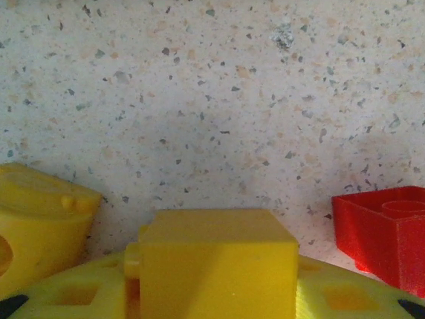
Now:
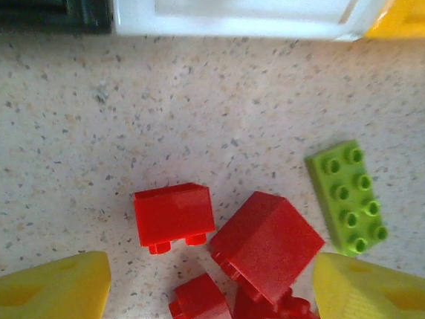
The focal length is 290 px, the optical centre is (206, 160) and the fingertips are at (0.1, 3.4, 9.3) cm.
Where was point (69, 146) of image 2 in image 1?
[240, 109]
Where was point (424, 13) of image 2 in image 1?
out of view
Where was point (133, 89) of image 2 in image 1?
[327, 30]
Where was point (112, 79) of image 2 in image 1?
[299, 15]
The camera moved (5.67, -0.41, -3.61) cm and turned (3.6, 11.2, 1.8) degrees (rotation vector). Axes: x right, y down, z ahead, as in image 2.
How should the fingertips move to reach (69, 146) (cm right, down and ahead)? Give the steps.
In image 1: (240, 109)
Lens distortion: small
With the camera's turn undone = (240, 109) rotated by (-3.6, -11.2, -1.8) degrees = (182, 128)
Parallax in x = 182 - 69 = 113 px
Pixels from centre = 182 - 206 = -24 px
Depth = (focal length × move right - pixels from centre × move ahead) / parallax = (290 × 5.67 - (-24) × (-3.61)) / 113 = (1644.3 - 86.64) / 113 = 1557.66 / 113 = 13.8 cm
Right of the camera = (x - centre x) × depth / focal length = (69 - 206) × 13.8 / 290 = -6.5 cm
Down from the camera = (y - centre y) × depth / focal length = (146 - 160) × 13.8 / 290 = -0.7 cm
From the fingertips = (right, down, depth) - fingertips = (-6.5, -0.7, 13.8) - (0.1, 3.4, 9.3) = (-6.6, -4.1, 4.5) cm
Between the fingers? no
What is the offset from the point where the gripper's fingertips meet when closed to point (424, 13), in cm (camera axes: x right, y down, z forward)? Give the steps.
In image 1: out of view, so can't triangulate
Depth ≈ 14.5 cm
Right of the camera = (x - centre x) × depth / focal length = (424 - 206) × 14.5 / 290 = 10.9 cm
Down from the camera = (y - centre y) × depth / focal length = (13 - 160) × 14.5 / 290 = -7.3 cm
From the fingertips = (right, down, depth) - fingertips = (10.9, -7.3, 14.5) - (0.1, 3.4, 9.3) = (10.8, -10.7, 5.2) cm
Between the fingers? no
